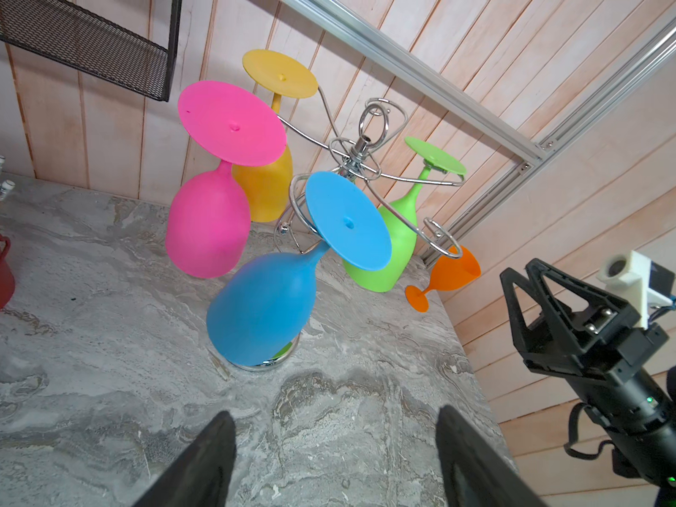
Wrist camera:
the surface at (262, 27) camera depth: 40.1 cm
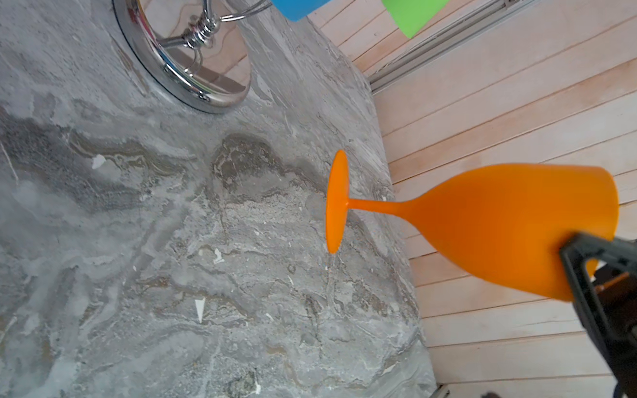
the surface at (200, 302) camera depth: 28.1 cm
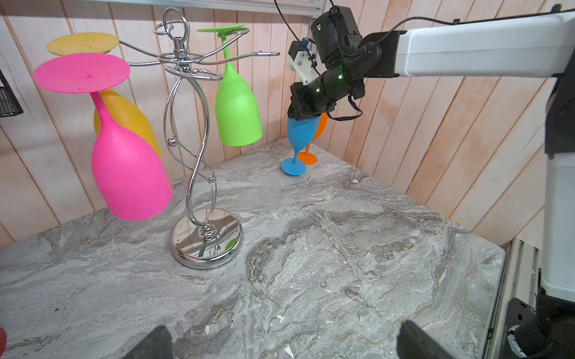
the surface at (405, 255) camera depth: 53.3 cm
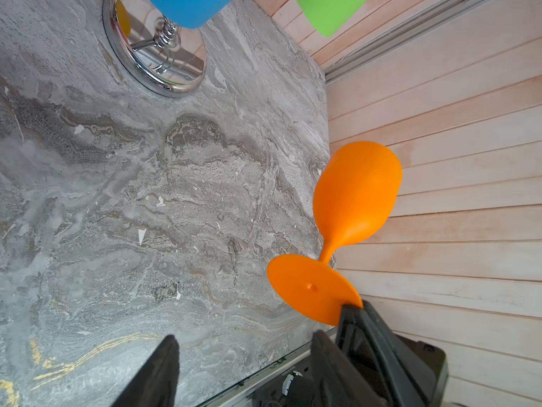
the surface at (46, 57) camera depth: 23.1 cm
